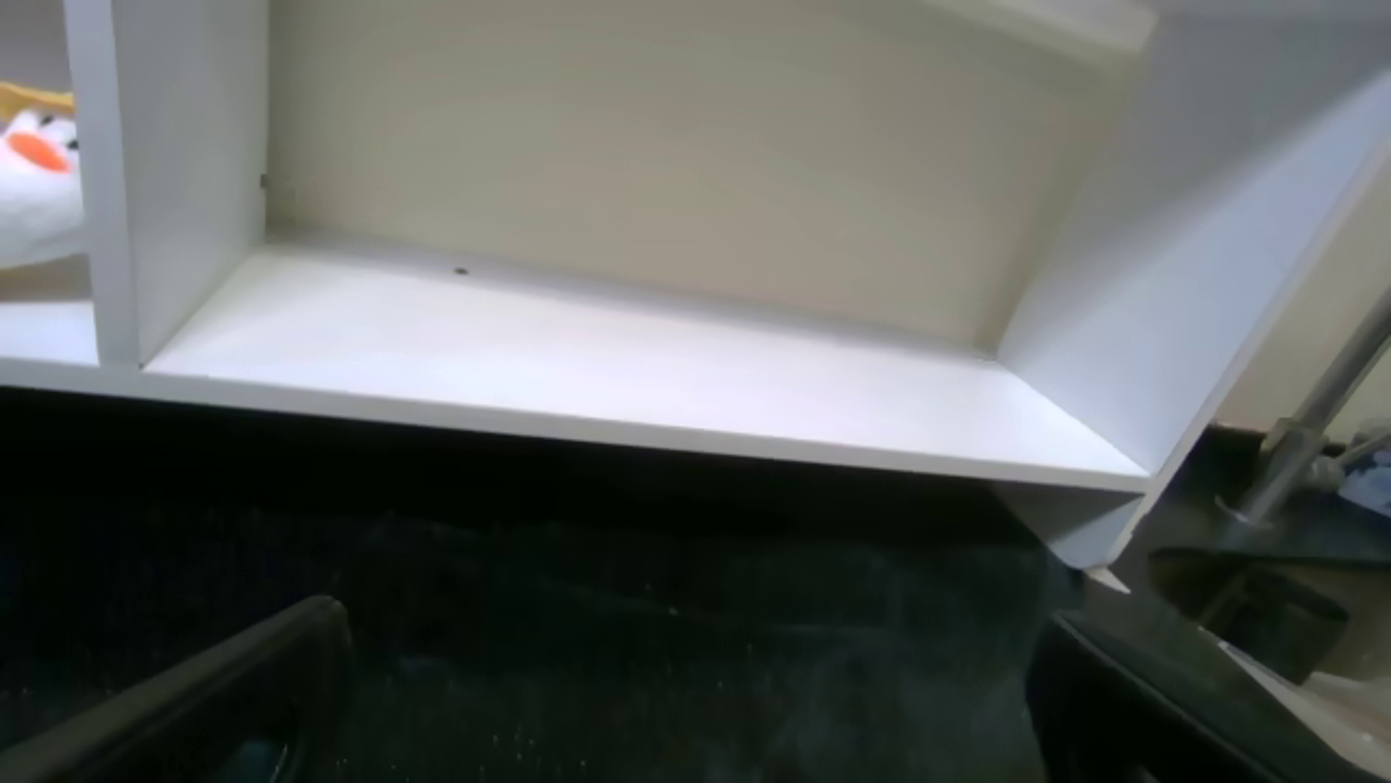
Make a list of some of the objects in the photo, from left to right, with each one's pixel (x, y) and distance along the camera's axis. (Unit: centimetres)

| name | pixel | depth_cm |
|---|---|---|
| white shelf | [46, 312] | 27.1 |
| white shelf | [333, 322] | 33.4 |
| metal pole | [1283, 470] | 58.7 |

